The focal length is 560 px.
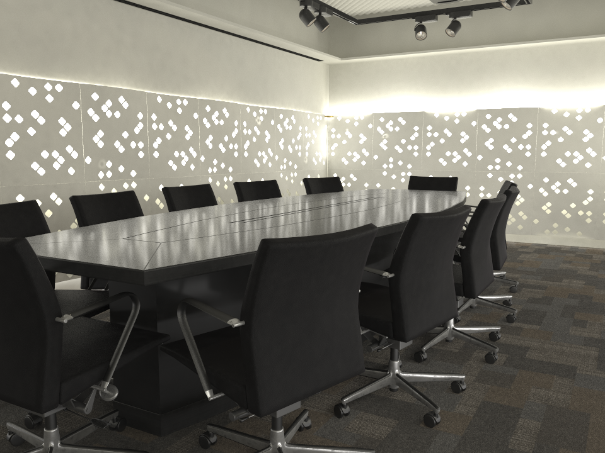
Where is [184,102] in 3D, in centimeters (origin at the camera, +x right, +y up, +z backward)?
(-99, 103, -468)

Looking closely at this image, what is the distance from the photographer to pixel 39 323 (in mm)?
1385

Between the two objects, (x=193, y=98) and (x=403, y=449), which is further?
(x=193, y=98)

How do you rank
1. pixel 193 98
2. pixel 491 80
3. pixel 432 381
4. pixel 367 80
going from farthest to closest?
pixel 367 80 > pixel 491 80 > pixel 193 98 > pixel 432 381

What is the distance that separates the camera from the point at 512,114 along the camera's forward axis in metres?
5.72

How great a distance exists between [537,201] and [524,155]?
487 millimetres

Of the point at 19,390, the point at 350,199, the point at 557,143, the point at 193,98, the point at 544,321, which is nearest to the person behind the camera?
the point at 19,390

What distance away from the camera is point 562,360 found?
8.46 ft

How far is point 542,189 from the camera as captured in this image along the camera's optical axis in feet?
19.1

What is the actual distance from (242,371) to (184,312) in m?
0.23

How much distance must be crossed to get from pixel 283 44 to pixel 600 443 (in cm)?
468

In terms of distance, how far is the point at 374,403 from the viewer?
2130mm

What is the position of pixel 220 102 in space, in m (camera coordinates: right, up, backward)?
(-0.72, 1.10, -4.97)

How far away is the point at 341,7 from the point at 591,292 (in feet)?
12.7

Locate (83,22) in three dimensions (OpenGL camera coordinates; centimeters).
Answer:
(-147, 138, -378)

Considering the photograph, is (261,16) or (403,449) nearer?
(403,449)

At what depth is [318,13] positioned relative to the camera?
14.2 feet

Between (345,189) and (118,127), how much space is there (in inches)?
131

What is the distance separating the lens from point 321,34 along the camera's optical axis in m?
6.64

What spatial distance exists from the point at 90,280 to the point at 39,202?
1238 mm

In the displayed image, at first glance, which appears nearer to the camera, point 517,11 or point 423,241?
point 423,241

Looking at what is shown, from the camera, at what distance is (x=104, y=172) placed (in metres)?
3.95

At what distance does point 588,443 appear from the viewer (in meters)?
1.83
